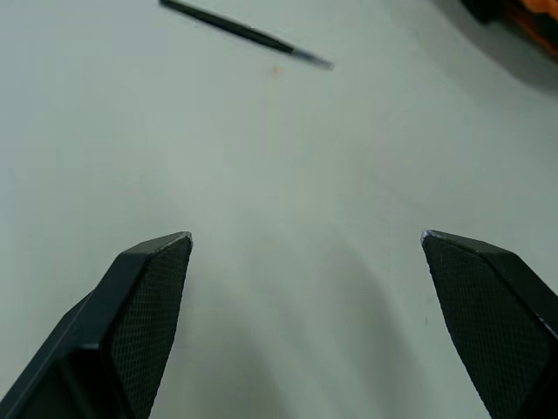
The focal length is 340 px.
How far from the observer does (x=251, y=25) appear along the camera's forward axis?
0.200 meters

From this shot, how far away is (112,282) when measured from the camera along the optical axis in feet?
0.216

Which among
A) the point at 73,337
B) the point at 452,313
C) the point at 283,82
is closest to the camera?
the point at 73,337

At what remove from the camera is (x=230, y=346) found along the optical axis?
0.114 meters

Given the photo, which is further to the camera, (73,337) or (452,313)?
(452,313)

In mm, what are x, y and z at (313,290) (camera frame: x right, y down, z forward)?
(13, 30, 125)

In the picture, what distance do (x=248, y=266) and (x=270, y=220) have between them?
0.021m

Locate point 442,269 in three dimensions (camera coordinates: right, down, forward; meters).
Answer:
(0.044, 0.016, 0.091)

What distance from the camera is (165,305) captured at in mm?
80

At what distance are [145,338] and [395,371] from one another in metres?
0.082

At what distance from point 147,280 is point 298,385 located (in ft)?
0.221

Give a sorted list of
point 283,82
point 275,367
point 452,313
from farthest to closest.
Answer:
point 283,82 > point 275,367 > point 452,313

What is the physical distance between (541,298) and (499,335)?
0.037 feet

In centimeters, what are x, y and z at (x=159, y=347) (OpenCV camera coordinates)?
(-2.7, 3.1, 7.7)

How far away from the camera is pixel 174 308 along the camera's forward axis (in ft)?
0.289

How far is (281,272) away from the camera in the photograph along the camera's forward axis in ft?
0.418

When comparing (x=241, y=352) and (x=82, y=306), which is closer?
(x=82, y=306)

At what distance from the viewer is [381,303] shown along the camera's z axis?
0.407 feet

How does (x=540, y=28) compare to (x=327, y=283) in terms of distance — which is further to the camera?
(x=540, y=28)

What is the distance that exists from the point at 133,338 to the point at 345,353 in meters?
0.076

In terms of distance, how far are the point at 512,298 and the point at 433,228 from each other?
0.074m

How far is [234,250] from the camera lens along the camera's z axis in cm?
12.9

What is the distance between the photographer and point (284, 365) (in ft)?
0.370
